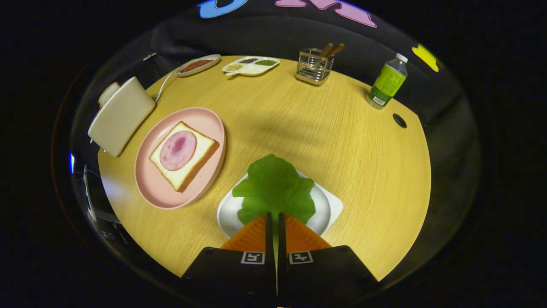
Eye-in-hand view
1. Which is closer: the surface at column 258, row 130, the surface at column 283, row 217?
the surface at column 283, row 217
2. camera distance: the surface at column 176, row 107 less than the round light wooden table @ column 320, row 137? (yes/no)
no
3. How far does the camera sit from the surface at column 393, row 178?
about 198 millimetres
